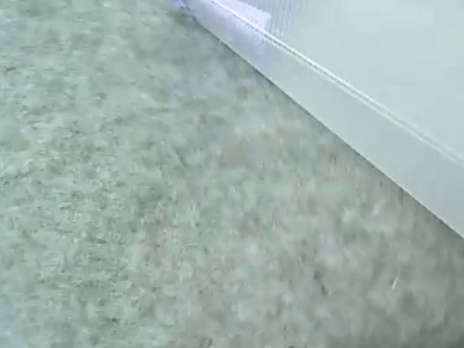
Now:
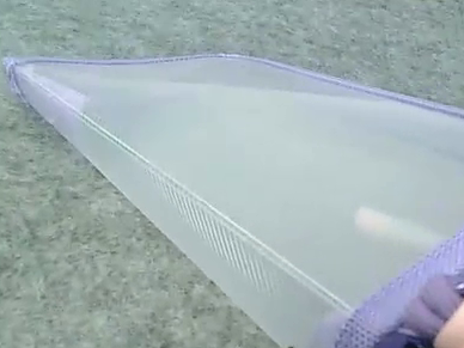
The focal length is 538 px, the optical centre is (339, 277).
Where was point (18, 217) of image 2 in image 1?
[168, 145]
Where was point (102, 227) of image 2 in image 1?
[248, 152]
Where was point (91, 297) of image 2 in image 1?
[242, 224]
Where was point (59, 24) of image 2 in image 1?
out of view
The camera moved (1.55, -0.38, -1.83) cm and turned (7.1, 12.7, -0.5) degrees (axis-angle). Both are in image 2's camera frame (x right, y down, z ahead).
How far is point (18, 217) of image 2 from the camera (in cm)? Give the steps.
Match in image 1: (168, 145)
Lens distortion: small
With the camera's turn undone = (168, 145) rotated by (-7.1, -12.7, 0.5) degrees = (31, 202)
Disparity in y = 202 - 217 = -15 px
Pixels from centre = 202 - 277 = -75 px
Depth = (focal length · move down - pixels from centre · move ahead) / disparity = (538 · (-0.38) - (-75) · (-1.83)) / (-15) = (-204.44 - 137.25) / (-15) = -341.69 / (-15) = 22.8 cm
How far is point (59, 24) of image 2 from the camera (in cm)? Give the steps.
Match in image 1: out of view, so can't triangulate
Depth by eye ≈ 29.8 cm
